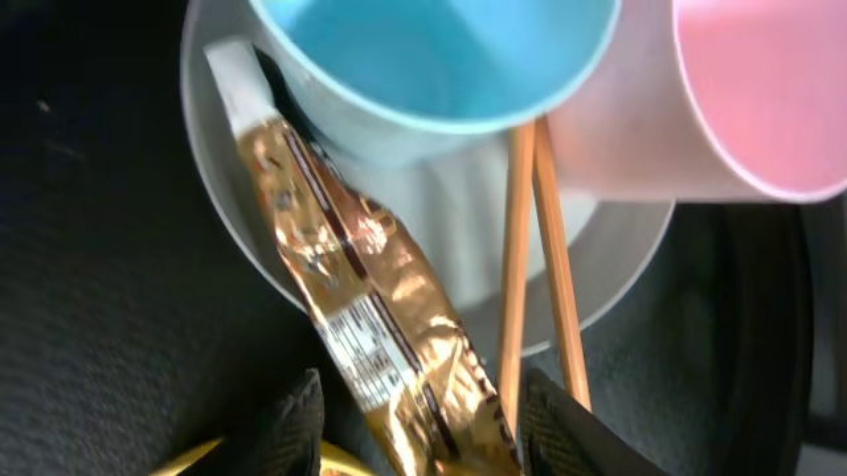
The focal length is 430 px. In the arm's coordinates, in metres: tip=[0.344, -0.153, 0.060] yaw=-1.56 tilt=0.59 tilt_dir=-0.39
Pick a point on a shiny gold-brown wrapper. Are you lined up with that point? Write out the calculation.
Shiny gold-brown wrapper: at (357, 278)
Where the gripper would land: (399, 369)
Gap right in the image ≈ -0.012 m
Gap up in the image ≈ 0.025 m
Image right, in the arm's axes = (cos(yaw), sin(yaw)) = (cos(-1.56), sin(-1.56)) = (0.011, -1.000)
Image up, in the arm's axes = (-sin(yaw), cos(yaw)) = (1.000, 0.011)
Move = gap right · image right + gap up · image up = -0.012 · (0.011, -1.000) + 0.025 · (1.000, 0.011) = (0.025, 0.012) m
Target = tip + move = (0.344, -0.153) + (0.025, 0.012) = (0.369, -0.141) m
Distance to move = √(0.025² + 0.012²) = 0.028 m
Lined up (within 0.02 m)? 0.028 ≥ 0.02, so no
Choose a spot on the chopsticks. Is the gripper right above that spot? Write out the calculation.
Chopsticks: at (516, 265)
Where the gripper would land: (399, 369)
Gap right in the image ≈ 0.042 m
Gap up in the image ≈ 0.030 m
Image right, in the arm's axes = (cos(yaw), sin(yaw)) = (cos(-1.56), sin(-1.56)) = (0.011, -1.000)
Image up, in the arm's axes = (-sin(yaw), cos(yaw)) = (1.000, 0.011)
Move = gap right · image right + gap up · image up = 0.042 · (0.011, -1.000) + 0.030 · (1.000, 0.011) = (0.030, -0.042) m
Target = tip + move = (0.344, -0.153) + (0.030, -0.042) = (0.374, -0.195) m
Distance to move = √(0.030² + (-0.042)²) = 0.052 m
Lined up (within 0.02 m)? 0.052 ≥ 0.02, so no
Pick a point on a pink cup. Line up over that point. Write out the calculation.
Pink cup: at (761, 93)
Where the gripper would land: (399, 369)
Gap right in the image ≈ 0.104 m
Gap up in the image ≈ 0.082 m
Image right, in the arm's axes = (cos(yaw), sin(yaw)) = (cos(-1.56), sin(-1.56)) = (0.011, -1.000)
Image up, in the arm's axes = (-sin(yaw), cos(yaw)) = (1.000, 0.011)
Move = gap right · image right + gap up · image up = 0.104 · (0.011, -1.000) + 0.082 · (1.000, 0.011) = (0.083, -0.103) m
Target = tip + move = (0.344, -0.153) + (0.083, -0.103) = (0.427, -0.256) m
Distance to move = √(0.083² + (-0.103)²) = 0.132 m
Lined up before moving (within 0.02 m)? 0.132 ≥ 0.02, so no
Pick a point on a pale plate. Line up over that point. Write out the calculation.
Pale plate: at (596, 251)
Where the gripper would land: (399, 369)
Gap right in the image ≈ 0.089 m
Gap up in the image ≈ 0.037 m
Image right, in the arm's axes = (cos(yaw), sin(yaw)) = (cos(-1.56), sin(-1.56)) = (0.011, -1.000)
Image up, in the arm's axes = (-sin(yaw), cos(yaw)) = (1.000, 0.011)
Move = gap right · image right + gap up · image up = 0.089 · (0.011, -1.000) + 0.037 · (1.000, 0.011) = (0.038, -0.089) m
Target = tip + move = (0.344, -0.153) + (0.038, -0.089) = (0.382, -0.242) m
Distance to move = √(0.038² + (-0.089)²) = 0.097 m
Lined up before moving (within 0.02 m)? 0.097 ≥ 0.02, so no
